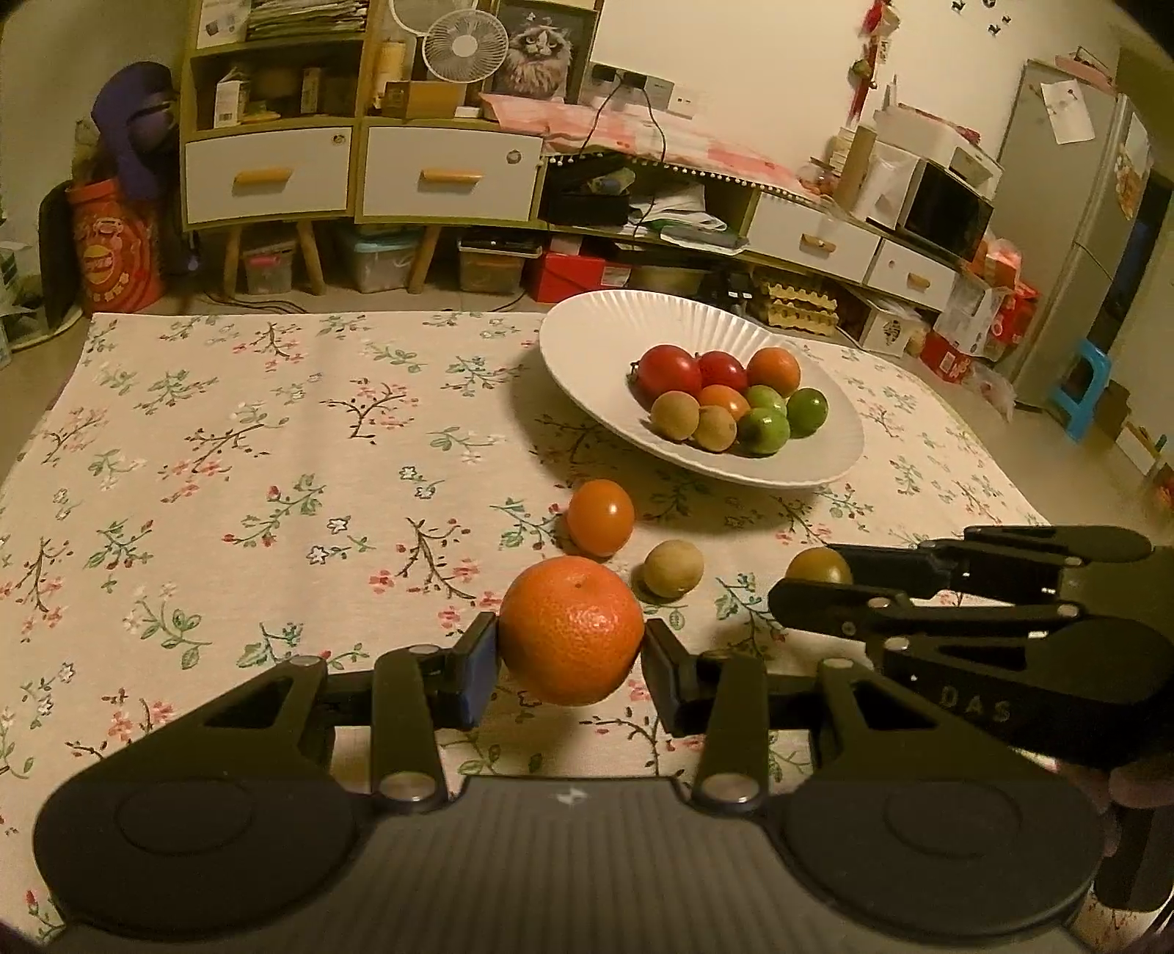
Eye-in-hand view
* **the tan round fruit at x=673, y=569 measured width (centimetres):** 2.5
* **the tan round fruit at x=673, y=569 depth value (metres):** 0.224
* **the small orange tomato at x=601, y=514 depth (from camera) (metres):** 0.234
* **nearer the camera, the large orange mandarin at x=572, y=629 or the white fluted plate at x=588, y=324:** large orange mandarin
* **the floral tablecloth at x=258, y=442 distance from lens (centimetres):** 24.6
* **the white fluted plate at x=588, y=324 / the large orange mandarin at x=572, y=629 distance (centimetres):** 25.5
